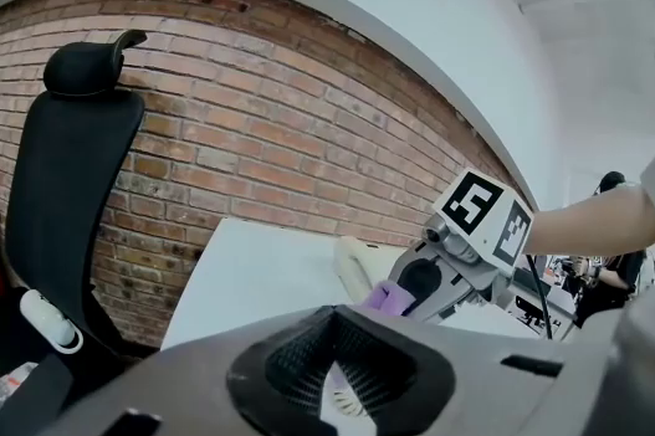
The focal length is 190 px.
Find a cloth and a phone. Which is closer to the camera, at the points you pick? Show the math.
Cloth: at (388, 297), depth ~ 17.2 cm
Phone: at (356, 262), depth ~ 34.4 cm
Compare the depths: 17.2 < 34.4
Answer: cloth
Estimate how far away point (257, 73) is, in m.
0.44
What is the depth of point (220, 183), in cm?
48.8
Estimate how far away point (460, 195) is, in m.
0.17
